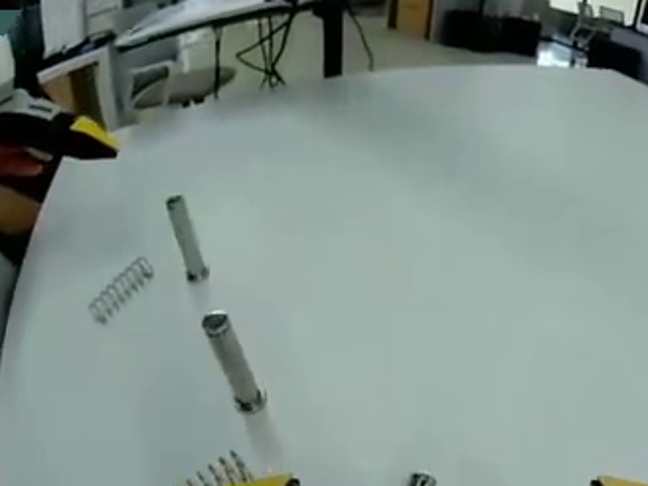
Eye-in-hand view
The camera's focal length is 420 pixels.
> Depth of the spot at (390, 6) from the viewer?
around 434.7cm
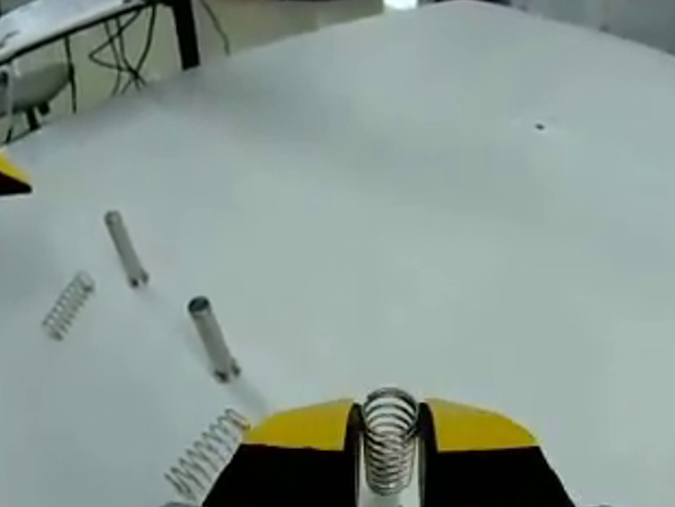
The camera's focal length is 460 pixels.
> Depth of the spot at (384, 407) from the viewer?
around 12.0cm
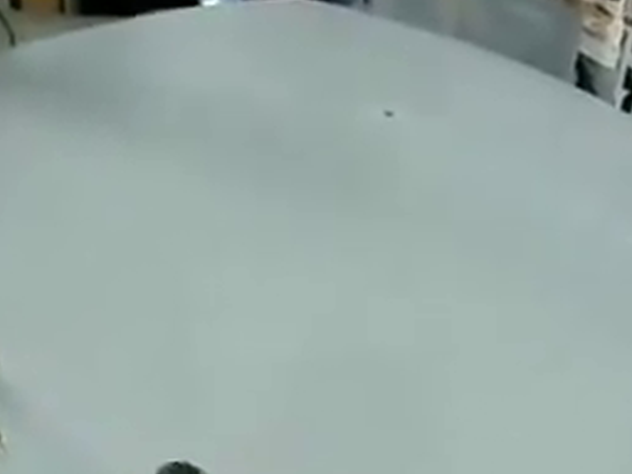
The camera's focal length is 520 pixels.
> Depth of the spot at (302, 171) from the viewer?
around 35.9cm
